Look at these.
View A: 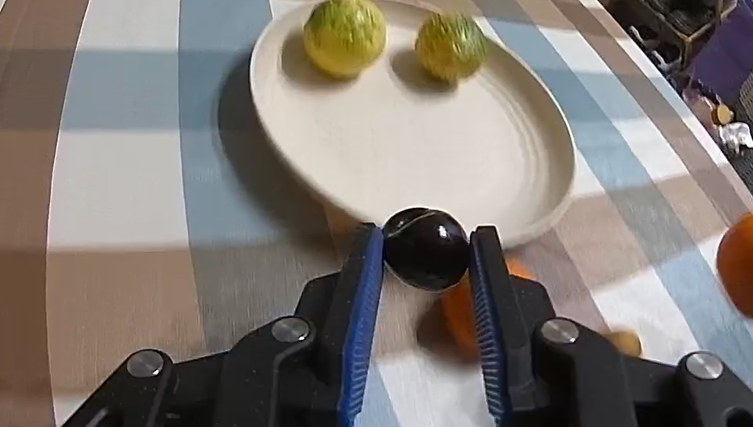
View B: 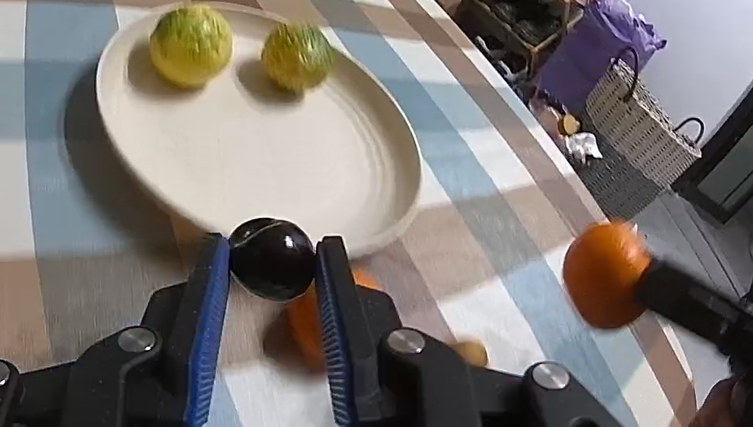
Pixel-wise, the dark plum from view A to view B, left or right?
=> left
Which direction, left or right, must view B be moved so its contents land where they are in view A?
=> right
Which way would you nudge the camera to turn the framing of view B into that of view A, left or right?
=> left
